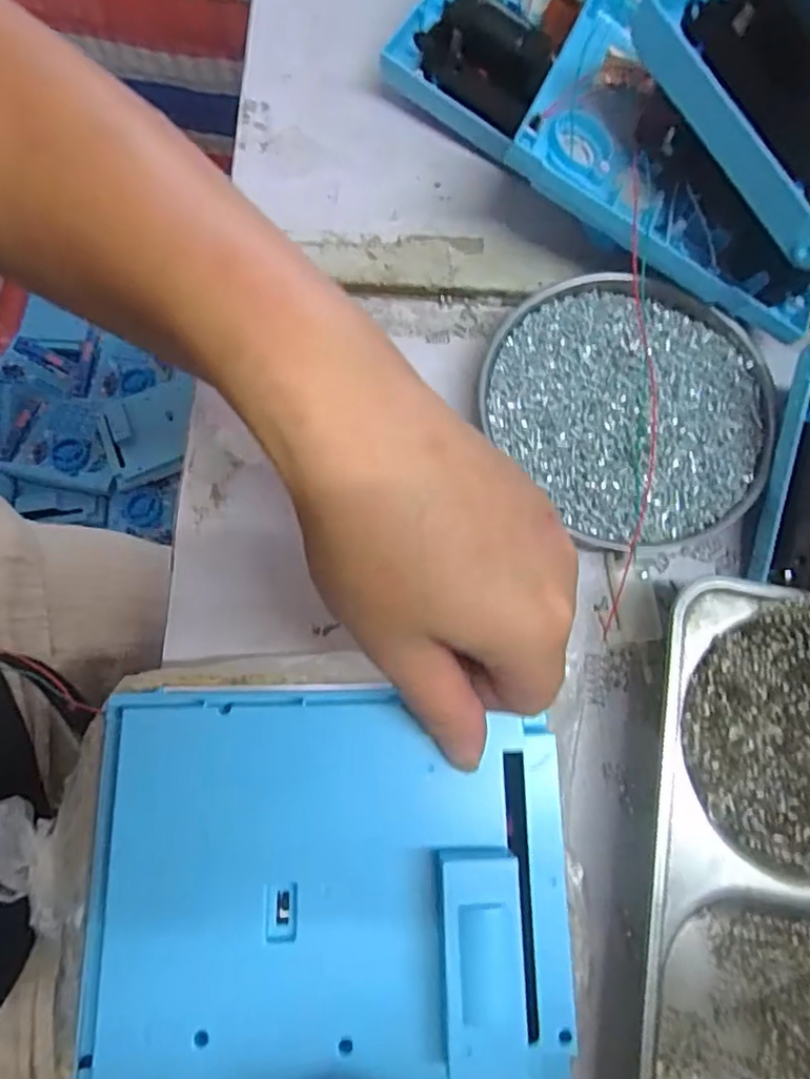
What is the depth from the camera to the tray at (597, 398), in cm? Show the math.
Opposite edges: (478, 414), (774, 414)
Actual span across the view ~ 14.0 cm
Span in the image = 774 - 478 = 296 px
Focal length ~ 640 px
Distance from the camera = focal length * actual span / span in the image = 640 * 14.0 / 296 = 30.3 cm
